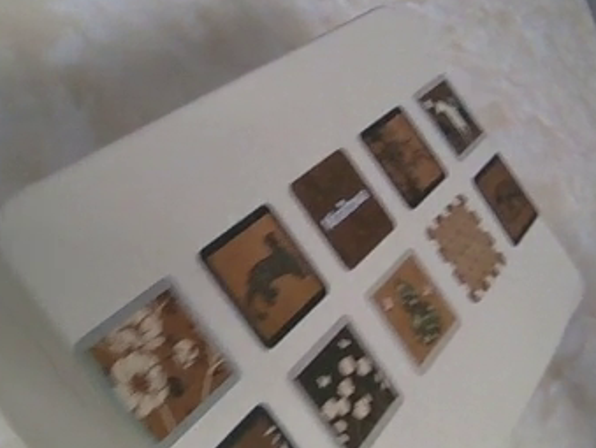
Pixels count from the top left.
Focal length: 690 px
Q: Of pixel (104, 431) and pixel (392, 41), which sits deeper in the scene?
A) pixel (104, 431)
B) pixel (392, 41)
A: B
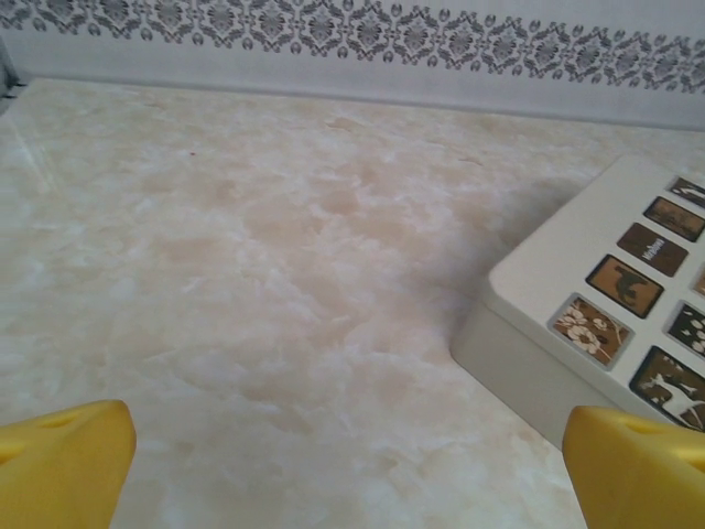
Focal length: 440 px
Q: Of pixel (550, 306) and pixel (627, 427), which sits deeper in the scene?
A) pixel (627, 427)
B) pixel (550, 306)
A: B
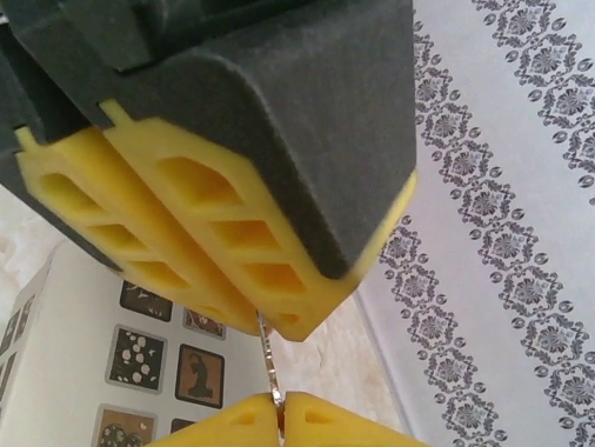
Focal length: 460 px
Q: Of pixel (435, 307) and pixel (211, 314), which sits deeper in the scene?
A) pixel (211, 314)
B) pixel (435, 307)
A: B
